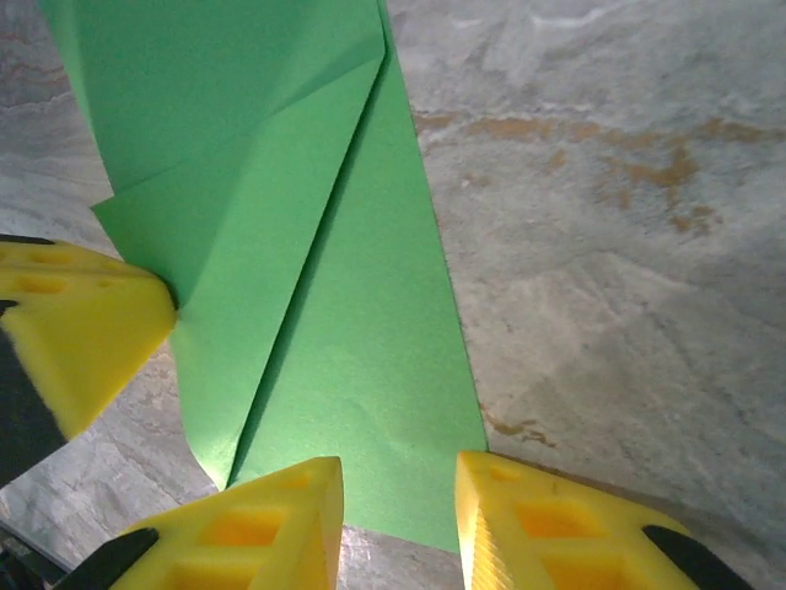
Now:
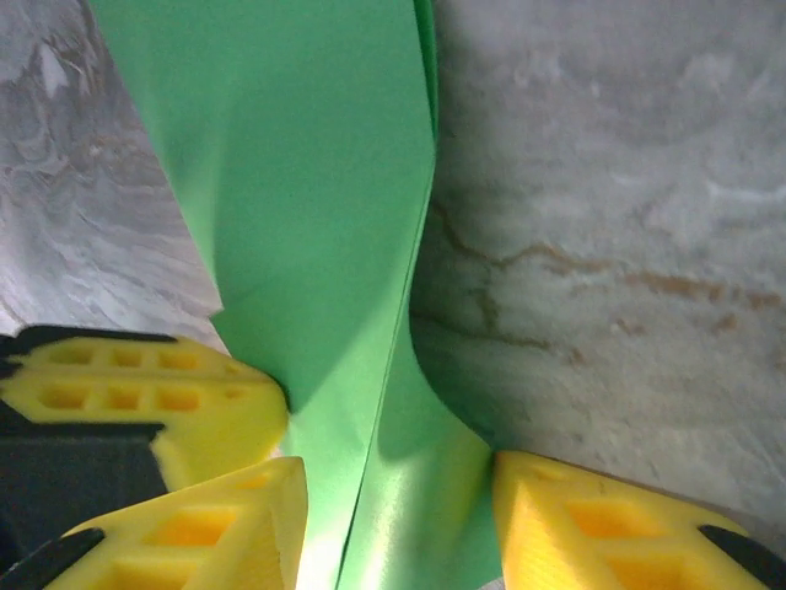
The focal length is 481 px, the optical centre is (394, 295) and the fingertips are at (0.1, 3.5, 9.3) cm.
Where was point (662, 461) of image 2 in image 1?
[514, 315]
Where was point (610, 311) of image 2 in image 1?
[460, 166]
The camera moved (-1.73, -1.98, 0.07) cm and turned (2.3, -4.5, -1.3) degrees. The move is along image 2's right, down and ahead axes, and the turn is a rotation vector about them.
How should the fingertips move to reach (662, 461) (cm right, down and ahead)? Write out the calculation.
Match in image 1: (514, 315)
Lens distortion: small
Without the rotation = (514, 315) rotated by (-2.3, 4.5, 1.3) degrees = (555, 338)
Shift in y = 338 − 461 = -123 px
Pixels from centre = 338 − 295 = 43 px
Depth = (focal length × move down − pixels from centre × move ahead) / shift = (481 × (-1.98) − 43 × 0.07) / (-123) = (-952.38 − 3.01) / (-123) = -955.39 / (-123) = 7.8 cm
Right of the camera = (x − centre x) × depth / focal length = (662 − 394) × 7.8 / 481 = 4.3 cm
Down from the camera = (y − centre y) × depth / focal length = (461 − 295) × 7.8 / 481 = 2.7 cm
Offset = (right, down, depth) − fingertips = (4.3, 2.7, 7.8) − (0.1, 3.5, 9.3) = (4.2, -0.8, -1.5) cm
Between the fingers? maybe
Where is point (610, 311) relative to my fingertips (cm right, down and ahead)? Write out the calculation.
Match in image 1: (460, 166)
Lens distortion: small
Without the rotation = (460, 166) rotated by (-2.3, 4.5, 1.3) degrees = (501, 187)
Shift in y = 187 − 311 = -124 px
Pixels from centre = 187 − 295 = -108 px
Depth = (focal length × move down − pixels from centre × move ahead) / shift = (481 × (-1.98) − (-108) × 0.07) / (-124) = (-952.38 − (-7.56)) / (-124) = -944.82 / (-124) = 7.6 cm
Right of the camera = (x − centre x) × depth / focal length = (610 − 394) × 7.6 / 481 = 3.4 cm
Down from the camera = (y − centre y) × depth / focal length = (311 − 295) × 7.6 / 481 = 0.3 cm
Offset = (right, down, depth) − fingertips = (3.4, 0.3, 7.6) − (0.1, 3.5, 9.3) = (3.3, -3.2, -1.7) cm
Between the fingers? no
